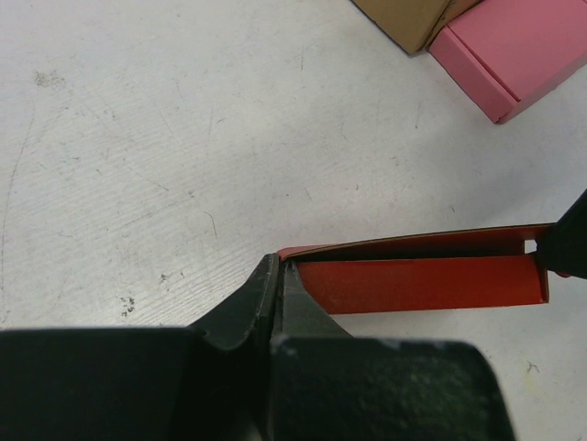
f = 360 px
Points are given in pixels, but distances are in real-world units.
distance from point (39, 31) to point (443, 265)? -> 31.9 cm
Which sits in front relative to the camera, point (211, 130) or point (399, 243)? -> Point (399, 243)
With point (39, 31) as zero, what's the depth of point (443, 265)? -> -10.5 cm
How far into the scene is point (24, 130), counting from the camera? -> 24.4 cm
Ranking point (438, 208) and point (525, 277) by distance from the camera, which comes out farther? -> Point (438, 208)
